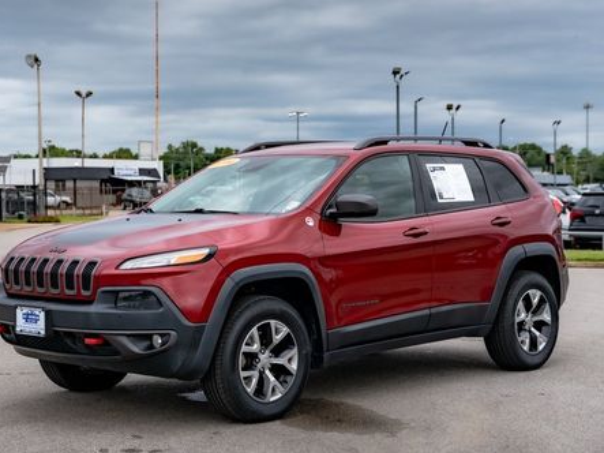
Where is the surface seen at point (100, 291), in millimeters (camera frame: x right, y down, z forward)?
(-1211, 389, 6095)

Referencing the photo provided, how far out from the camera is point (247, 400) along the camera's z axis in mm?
6329

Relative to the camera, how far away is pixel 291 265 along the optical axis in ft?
21.7

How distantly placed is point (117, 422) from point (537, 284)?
383cm

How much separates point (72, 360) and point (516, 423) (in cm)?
283

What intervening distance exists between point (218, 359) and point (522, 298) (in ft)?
10.7

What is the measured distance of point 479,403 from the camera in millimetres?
7197

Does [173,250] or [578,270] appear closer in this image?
[173,250]

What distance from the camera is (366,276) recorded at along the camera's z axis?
7107 mm

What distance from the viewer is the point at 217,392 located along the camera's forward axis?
627cm

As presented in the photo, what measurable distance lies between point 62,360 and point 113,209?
236 ft

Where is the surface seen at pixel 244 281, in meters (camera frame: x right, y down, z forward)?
(-0.36, 0.34, 6.33)

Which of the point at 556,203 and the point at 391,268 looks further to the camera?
the point at 556,203

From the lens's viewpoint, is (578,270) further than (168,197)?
Yes

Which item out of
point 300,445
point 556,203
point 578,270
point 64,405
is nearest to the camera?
point 300,445

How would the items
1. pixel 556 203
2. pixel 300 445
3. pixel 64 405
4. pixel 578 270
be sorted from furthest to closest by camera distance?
pixel 578 270
pixel 556 203
pixel 64 405
pixel 300 445

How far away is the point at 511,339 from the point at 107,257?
3.67 m

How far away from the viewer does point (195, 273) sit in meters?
6.16

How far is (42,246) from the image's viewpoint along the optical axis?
21.8ft

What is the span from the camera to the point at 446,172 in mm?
8174

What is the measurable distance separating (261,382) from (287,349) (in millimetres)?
273

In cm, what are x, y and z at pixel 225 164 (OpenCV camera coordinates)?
(-60, -49, 806)

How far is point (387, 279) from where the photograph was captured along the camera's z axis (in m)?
7.28
